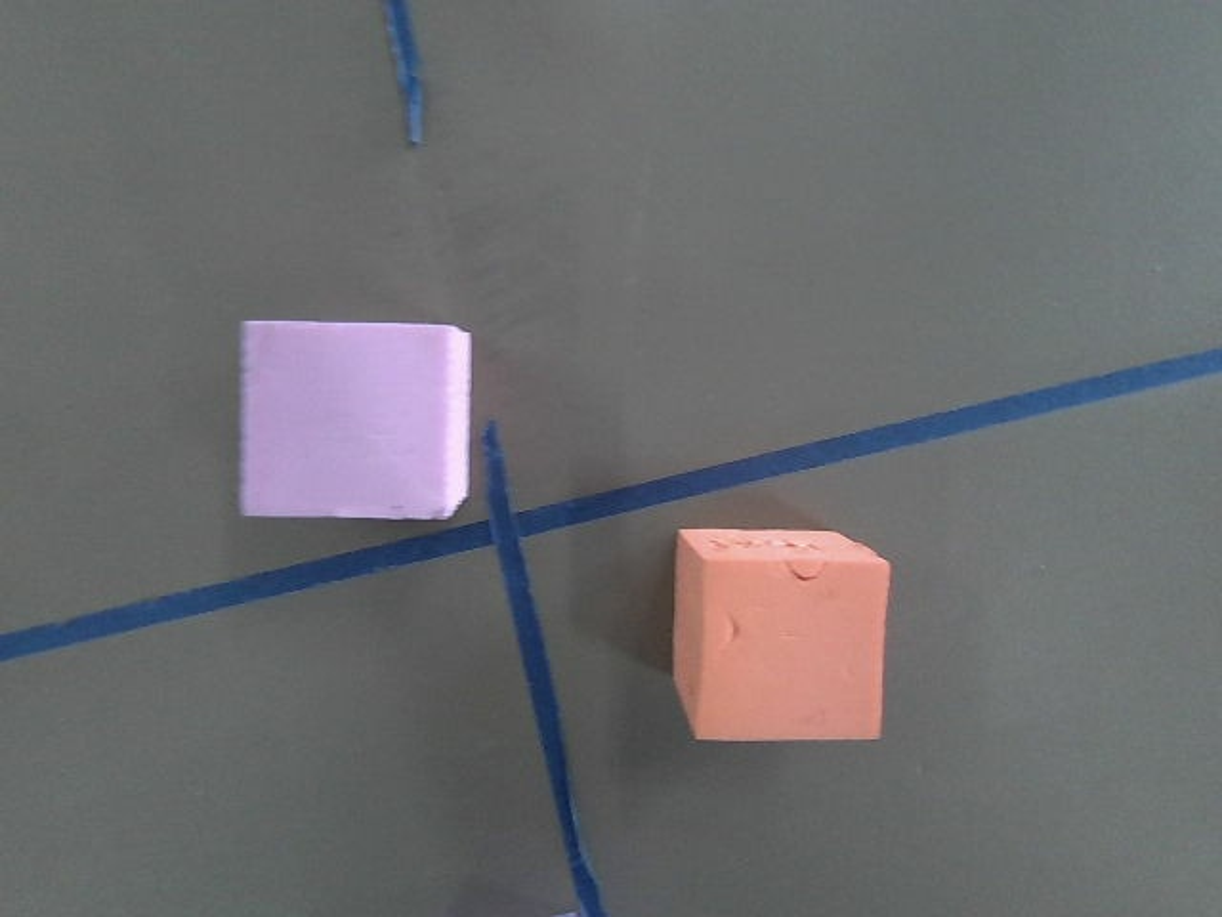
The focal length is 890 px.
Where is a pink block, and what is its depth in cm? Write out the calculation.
Location: (354, 409)
Edge pixels: (354, 516), (356, 323)
Size in the image = sqrt((356 - 354)**2 + (516 - 323)**2) = 193 px
True size ~ 6.3 cm
Depth = focal length * true size / size in the image = 890 * 6.3 / 193 = 29.1 cm
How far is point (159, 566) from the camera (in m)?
0.348
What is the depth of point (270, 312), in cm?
34.3
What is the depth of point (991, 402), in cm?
35.8
